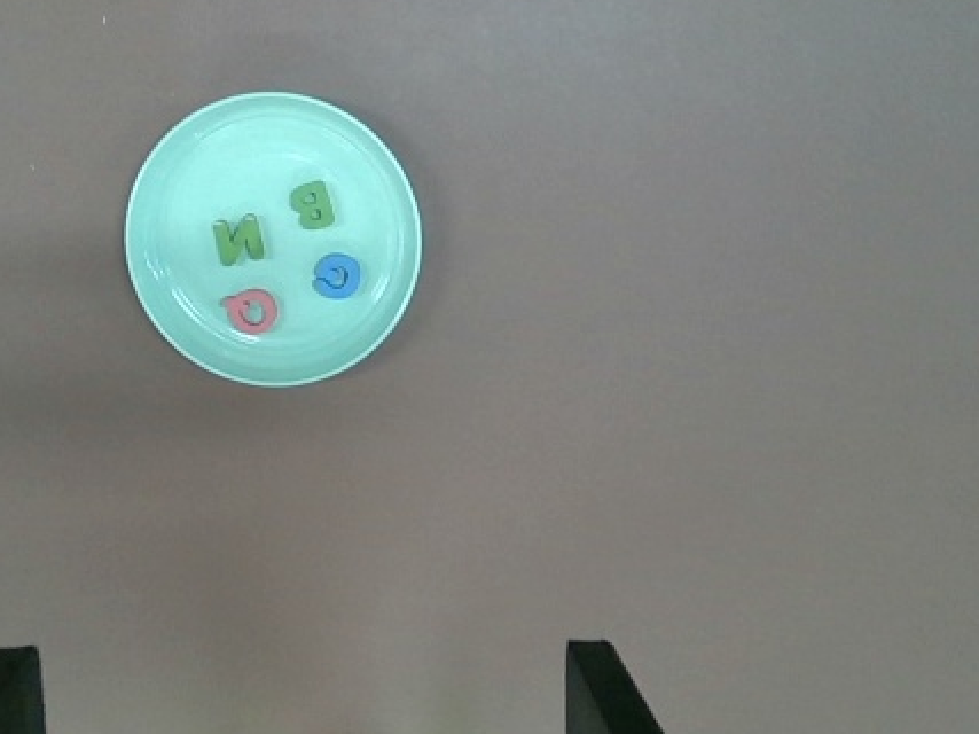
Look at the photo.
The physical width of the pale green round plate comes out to 20cm.
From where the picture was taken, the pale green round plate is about 61cm away.
